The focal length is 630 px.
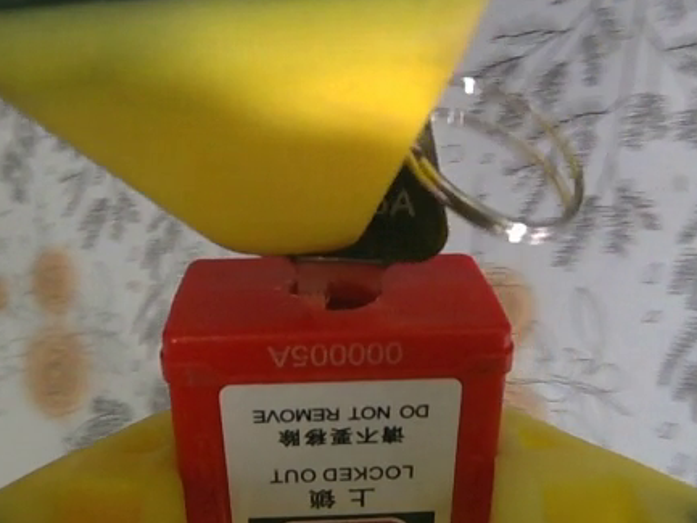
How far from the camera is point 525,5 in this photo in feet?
0.696

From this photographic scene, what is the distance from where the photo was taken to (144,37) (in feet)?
0.121

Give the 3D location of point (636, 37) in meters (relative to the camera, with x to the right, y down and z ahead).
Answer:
(0.093, -0.072, 0.200)

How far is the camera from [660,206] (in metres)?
0.197

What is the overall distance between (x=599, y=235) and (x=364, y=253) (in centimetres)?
15.3

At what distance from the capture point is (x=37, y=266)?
0.957 feet

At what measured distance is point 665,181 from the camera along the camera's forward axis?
0.646 ft

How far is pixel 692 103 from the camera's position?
0.194m

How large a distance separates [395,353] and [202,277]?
26mm

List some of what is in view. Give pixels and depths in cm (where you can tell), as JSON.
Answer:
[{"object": "key", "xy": [409, 222]}, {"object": "thin wire ring", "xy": [506, 161]}, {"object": "red padlock", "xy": [337, 427], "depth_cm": 7.1}]

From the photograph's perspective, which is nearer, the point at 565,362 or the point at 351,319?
the point at 351,319

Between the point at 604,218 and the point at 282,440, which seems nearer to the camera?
the point at 282,440

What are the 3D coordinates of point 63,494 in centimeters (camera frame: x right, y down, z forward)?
(-3.1, 2.5, 6.9)

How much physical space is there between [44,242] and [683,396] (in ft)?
0.879

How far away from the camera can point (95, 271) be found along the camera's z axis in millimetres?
279

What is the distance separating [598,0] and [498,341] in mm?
178

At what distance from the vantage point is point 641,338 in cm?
19.9
